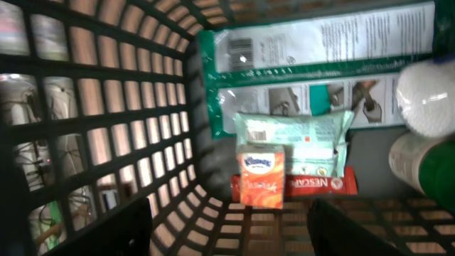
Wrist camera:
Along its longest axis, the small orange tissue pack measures 0.074 m.
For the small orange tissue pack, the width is 0.049 m.
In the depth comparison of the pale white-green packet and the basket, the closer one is the basket.
